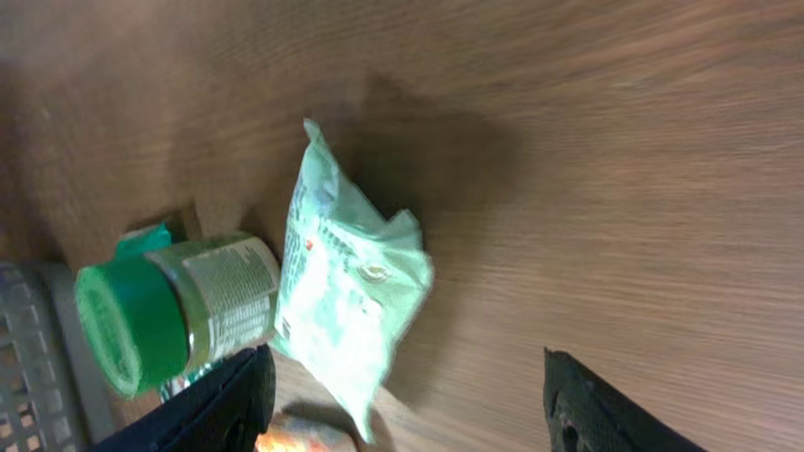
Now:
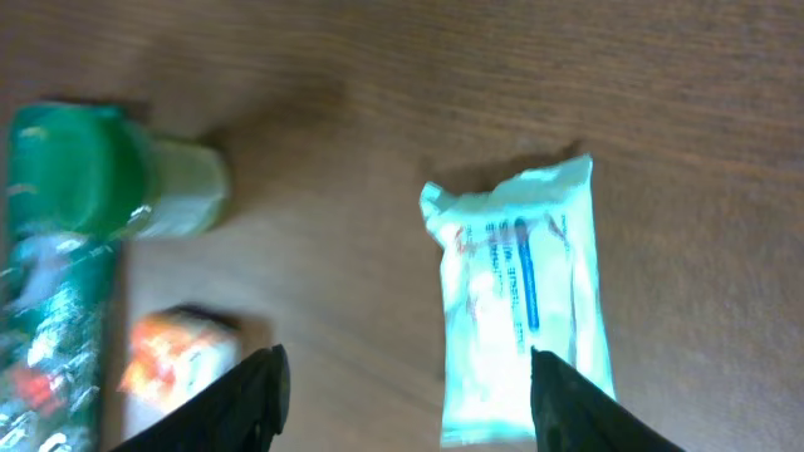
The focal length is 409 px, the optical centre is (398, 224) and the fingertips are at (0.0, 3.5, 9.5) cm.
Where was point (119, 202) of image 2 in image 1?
[157, 347]
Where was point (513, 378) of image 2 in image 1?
out of view
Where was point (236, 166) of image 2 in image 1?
[276, 244]
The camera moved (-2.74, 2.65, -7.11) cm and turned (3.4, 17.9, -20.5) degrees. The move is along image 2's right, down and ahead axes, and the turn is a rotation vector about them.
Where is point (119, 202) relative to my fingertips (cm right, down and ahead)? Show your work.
Match in image 1: (157, 347)
Lens distortion: small
With the camera's turn undone = (157, 347) rotated by (-3.4, -17.9, 20.5) degrees = (-115, 265)
Shift in x = -115 - 119 = -234 px
Pixels from centre = -115 - 398 = -513 px
Depth = (focal length * move right - pixels from centre * move ahead) / shift = (409 * (-2.74) - (-513) * (-7.11)) / (-234) = (-1120.66 - 3647.43) / (-234) = -4768.09 / (-234) = 20.4 cm
Right of the camera: about -14.1 cm
Down from the camera: about -1.1 cm
Offset = (right, down, depth) - fingertips = (-14.1, -1.1, 20.4) - (0.0, 3.5, 9.5) = (-14.1, -4.6, 10.9) cm
If I closed now, would that point be between the fingertips? no
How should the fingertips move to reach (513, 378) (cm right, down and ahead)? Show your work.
Match in image 1: out of view, so can't triangulate
Estimated depth: about 17.7 cm
Right of the camera = (x - centre x) * depth / focal length = (513 - 398) * 17.7 / 409 = 5.0 cm
Down from the camera = (y - centre y) * depth / focal length = (378 - 224) * 17.7 / 409 = 6.7 cm
Offset = (right, down, depth) - fingertips = (5.0, 6.7, 17.7) - (0.0, 3.5, 9.5) = (5.0, 3.2, 8.2) cm
If I closed now, would that point be between the fingertips? no
